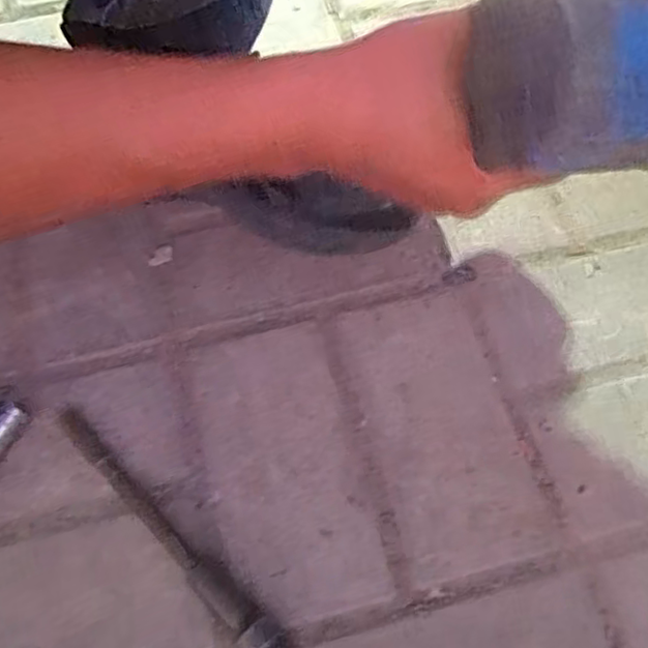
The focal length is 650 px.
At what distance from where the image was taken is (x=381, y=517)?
0.373m

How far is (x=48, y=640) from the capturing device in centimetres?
34.5

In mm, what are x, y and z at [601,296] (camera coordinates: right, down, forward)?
(193, -19, 447)

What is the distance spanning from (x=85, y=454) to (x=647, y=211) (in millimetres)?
432

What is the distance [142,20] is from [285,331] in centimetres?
19.9

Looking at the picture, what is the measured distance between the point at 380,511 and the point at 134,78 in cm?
25.8

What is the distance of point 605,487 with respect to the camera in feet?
1.230

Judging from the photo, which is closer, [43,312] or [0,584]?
[0,584]

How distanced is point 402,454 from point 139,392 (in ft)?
0.573

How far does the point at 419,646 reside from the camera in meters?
0.336

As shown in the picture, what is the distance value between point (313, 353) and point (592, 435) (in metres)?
0.183

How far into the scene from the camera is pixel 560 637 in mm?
336

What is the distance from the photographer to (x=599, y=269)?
0.459 metres

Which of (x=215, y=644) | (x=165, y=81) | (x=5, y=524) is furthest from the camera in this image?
(x=5, y=524)

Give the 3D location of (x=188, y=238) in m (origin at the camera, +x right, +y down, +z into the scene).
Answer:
(-0.100, -0.063, 0.491)

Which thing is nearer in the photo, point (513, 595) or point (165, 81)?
point (165, 81)

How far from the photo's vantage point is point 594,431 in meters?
0.394

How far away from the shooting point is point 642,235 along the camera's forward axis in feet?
1.558

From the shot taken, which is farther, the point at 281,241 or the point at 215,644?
the point at 281,241

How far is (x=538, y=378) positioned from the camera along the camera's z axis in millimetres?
417

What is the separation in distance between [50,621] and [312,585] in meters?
0.143

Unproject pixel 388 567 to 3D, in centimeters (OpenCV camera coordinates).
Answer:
(3.6, 13.7, 35.9)

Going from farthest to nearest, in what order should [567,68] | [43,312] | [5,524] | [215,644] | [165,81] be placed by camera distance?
[43,312] → [5,524] → [215,644] → [165,81] → [567,68]
